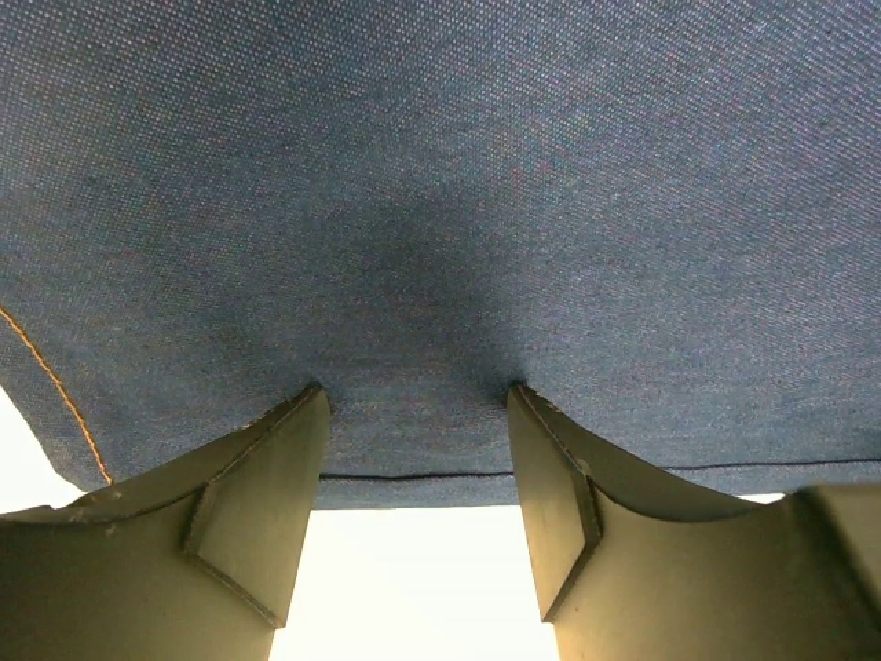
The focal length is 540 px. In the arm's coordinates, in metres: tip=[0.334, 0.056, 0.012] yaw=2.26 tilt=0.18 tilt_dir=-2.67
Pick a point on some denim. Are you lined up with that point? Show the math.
Denim: pixel (441, 207)
Where the gripper would land: (413, 393)
Gap right in the image: about 0.007 m
Gap up in the image: about 0.058 m
Image right, in the arm's axes = (cos(yaw), sin(yaw)) = (cos(2.26), sin(2.26)) = (-0.636, 0.772)
Image up, in the arm's axes = (-sin(yaw), cos(yaw)) = (-0.772, -0.636)
Move = gap right * image right + gap up * image up = 0.007 * (-0.636, 0.772) + 0.058 * (-0.772, -0.636) = (-0.049, -0.031) m
Goal = tip + move = (0.334, 0.056) + (-0.049, -0.031) = (0.285, 0.025) m
Distance to move = sqrt((-0.049)^2 + (-0.031)^2) = 0.058 m
Lined up (within 0.02 m)? 0.058 >= 0.02, so no
